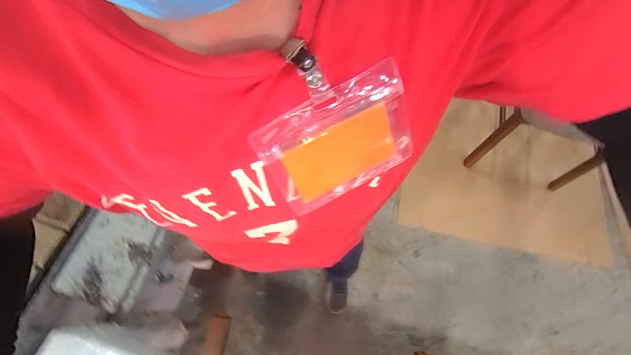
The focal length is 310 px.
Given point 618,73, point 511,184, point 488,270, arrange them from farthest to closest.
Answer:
point 511,184
point 488,270
point 618,73

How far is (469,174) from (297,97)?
1705 millimetres

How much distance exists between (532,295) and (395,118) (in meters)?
1.628

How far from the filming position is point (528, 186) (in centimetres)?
163.0

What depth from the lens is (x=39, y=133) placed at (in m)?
0.177

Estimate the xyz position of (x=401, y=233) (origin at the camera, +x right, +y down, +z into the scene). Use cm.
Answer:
(40.5, 26.1, 144.7)

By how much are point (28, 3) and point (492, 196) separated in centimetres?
184.1

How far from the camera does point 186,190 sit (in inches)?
7.68

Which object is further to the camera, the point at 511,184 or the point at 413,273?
the point at 511,184

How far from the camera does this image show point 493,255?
1.447 meters

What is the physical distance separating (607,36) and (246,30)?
0.227 meters

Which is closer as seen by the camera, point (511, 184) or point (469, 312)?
point (469, 312)

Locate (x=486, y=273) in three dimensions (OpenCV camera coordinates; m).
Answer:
(0.771, 0.432, 1.386)

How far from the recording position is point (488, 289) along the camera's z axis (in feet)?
4.410

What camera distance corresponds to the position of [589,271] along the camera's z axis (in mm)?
1454

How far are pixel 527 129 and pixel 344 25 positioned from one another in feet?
6.683

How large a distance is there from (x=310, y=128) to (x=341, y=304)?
4.016 ft

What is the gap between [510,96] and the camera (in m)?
0.255

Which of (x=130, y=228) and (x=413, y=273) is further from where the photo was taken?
(x=413, y=273)

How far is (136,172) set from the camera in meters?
0.193

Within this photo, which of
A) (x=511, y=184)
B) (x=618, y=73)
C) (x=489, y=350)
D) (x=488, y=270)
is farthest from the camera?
(x=511, y=184)

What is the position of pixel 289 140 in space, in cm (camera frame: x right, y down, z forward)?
(-1.7, -2.4, 19.7)

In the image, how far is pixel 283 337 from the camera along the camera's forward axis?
1.256 metres
